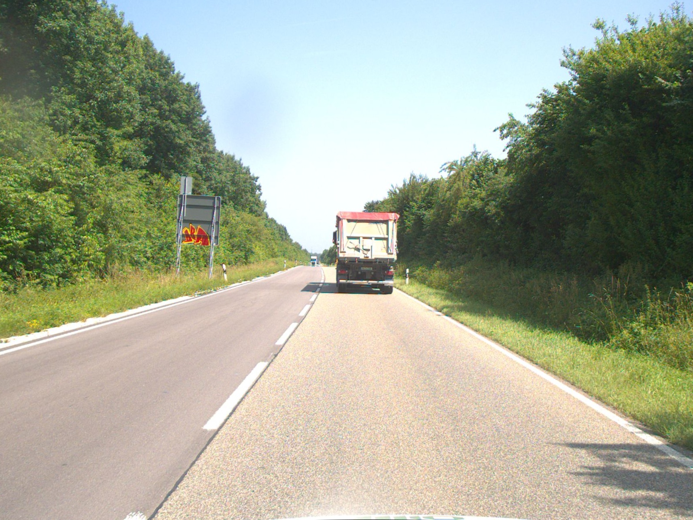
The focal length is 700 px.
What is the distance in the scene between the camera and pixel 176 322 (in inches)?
621

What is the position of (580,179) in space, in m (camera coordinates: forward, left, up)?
(21.93, -7.41, 2.43)

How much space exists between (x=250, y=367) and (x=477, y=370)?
3167 mm

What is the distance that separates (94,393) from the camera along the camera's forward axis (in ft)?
25.5

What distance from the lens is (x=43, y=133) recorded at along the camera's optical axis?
26073mm

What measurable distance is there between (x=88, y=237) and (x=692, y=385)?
2347 cm

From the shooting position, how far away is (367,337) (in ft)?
44.6

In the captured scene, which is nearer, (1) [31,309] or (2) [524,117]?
(1) [31,309]

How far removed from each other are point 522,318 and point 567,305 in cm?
242

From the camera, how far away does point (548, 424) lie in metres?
6.61

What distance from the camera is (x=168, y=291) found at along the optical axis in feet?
85.1

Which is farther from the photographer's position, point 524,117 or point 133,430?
point 524,117

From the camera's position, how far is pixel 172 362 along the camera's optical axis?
10137 millimetres

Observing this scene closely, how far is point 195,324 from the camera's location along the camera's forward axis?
1538cm

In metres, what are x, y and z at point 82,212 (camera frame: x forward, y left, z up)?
(27.08, 10.07, 1.75)

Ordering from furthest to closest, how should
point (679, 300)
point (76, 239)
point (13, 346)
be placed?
point (76, 239)
point (679, 300)
point (13, 346)

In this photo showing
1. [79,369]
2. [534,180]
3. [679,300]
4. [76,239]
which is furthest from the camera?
[534,180]

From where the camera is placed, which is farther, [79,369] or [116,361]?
[116,361]

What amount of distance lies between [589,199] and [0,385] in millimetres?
18444

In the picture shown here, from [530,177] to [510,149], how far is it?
4.34 ft

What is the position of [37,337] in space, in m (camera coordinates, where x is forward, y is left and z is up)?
(12.78, 5.55, -1.33)

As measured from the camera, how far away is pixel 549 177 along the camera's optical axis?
26866mm

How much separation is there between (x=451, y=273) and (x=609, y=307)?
19.6 meters
